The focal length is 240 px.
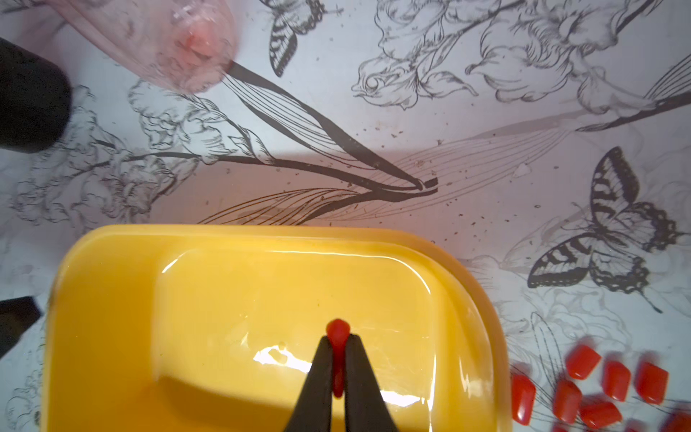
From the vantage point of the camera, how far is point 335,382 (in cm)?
8.1

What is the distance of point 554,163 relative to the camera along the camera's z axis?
0.496 ft

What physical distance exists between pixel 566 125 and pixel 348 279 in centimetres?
16.7

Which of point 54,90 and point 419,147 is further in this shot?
point 54,90

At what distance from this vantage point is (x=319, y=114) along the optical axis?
0.609 feet

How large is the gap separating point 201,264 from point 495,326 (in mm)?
201

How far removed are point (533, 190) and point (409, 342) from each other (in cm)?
12.1

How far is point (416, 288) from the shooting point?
0.533 feet

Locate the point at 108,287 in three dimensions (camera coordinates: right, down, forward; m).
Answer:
(-0.167, 0.052, 0.176)

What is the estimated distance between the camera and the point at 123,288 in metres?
0.18

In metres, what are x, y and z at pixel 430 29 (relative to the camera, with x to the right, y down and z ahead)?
(0.065, -0.120, 0.172)

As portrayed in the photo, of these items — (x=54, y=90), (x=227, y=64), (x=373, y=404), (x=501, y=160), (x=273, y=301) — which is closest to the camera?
(x=373, y=404)

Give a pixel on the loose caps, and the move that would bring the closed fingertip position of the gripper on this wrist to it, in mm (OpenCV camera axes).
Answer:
(616, 377), offset (153, 35, 39)

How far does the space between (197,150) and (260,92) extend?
0.07 m

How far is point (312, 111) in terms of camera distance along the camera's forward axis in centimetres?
18.7

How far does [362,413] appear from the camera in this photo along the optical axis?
60 mm

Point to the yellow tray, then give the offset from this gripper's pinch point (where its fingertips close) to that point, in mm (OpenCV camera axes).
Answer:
(112, 269), offset (-162, -12, 77)

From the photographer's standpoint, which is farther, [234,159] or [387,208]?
[234,159]

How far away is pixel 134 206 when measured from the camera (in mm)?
218
